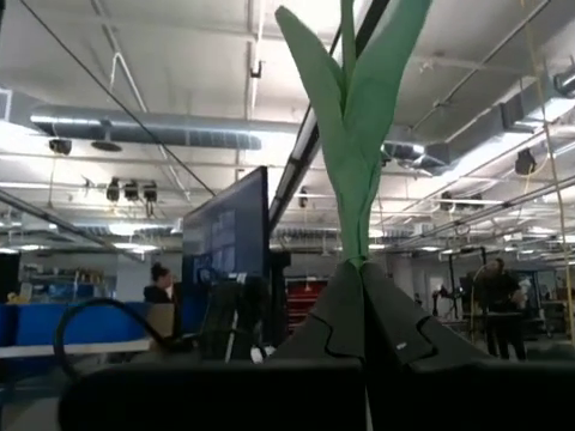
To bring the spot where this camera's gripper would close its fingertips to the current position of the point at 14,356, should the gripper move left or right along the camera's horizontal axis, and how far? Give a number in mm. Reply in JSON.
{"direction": "left", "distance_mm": 1200}

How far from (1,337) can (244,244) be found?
1505 mm

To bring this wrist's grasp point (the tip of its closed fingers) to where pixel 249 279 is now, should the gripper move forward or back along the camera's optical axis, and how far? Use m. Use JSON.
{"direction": "forward", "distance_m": 0.474}

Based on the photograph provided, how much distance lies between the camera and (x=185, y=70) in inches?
125.38

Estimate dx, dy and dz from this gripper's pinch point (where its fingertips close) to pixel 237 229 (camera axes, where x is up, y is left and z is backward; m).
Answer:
(-0.018, 0.150, -0.939)

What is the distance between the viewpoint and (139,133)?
3299 millimetres

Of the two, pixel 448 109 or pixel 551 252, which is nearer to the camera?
pixel 448 109

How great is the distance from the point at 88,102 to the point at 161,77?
750mm

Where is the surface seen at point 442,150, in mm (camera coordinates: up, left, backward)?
(704, -1676, -4032)

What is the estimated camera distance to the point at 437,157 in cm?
399.1

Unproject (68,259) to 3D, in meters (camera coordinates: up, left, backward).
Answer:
(-0.552, 2.733, -5.085)

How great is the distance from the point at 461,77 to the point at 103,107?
10.338ft

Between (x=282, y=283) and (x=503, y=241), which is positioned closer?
(x=282, y=283)

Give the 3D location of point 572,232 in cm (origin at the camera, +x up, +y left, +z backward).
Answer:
(-23.6, -384.7, -485.9)

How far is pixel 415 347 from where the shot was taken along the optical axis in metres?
0.062

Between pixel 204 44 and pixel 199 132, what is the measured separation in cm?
74.0

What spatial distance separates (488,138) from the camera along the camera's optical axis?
3595 mm

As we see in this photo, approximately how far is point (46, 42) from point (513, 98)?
12.425ft

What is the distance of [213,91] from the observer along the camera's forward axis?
3.434 metres

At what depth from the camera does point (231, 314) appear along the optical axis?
19.95 inches

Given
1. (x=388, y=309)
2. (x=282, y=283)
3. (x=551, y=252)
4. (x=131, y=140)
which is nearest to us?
(x=388, y=309)

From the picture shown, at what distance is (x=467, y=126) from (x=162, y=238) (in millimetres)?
3991

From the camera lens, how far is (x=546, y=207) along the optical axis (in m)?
4.825

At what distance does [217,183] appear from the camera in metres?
5.061

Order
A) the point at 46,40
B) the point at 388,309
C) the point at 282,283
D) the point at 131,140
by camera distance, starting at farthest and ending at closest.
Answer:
the point at 131,140 > the point at 46,40 > the point at 282,283 > the point at 388,309

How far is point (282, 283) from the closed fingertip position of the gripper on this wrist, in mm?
1385

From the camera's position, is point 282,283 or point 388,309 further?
point 282,283
